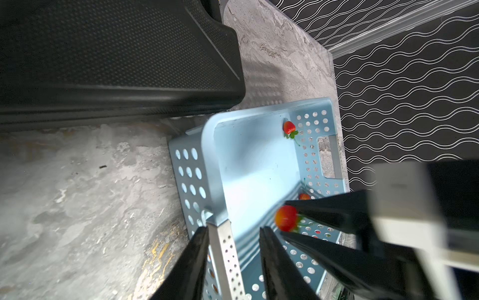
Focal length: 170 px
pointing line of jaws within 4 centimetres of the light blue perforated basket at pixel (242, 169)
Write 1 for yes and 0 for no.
0
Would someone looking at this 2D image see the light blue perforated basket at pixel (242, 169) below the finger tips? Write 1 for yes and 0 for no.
0.
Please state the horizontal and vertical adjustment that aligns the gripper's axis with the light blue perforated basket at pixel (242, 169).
It's 0.8 centimetres to the right and 5.1 centimetres down.
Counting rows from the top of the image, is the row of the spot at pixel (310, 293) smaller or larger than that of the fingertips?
The row number is larger for the spot at pixel (310, 293).
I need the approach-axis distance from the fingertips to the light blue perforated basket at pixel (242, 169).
Around 13.8 centimetres to go.
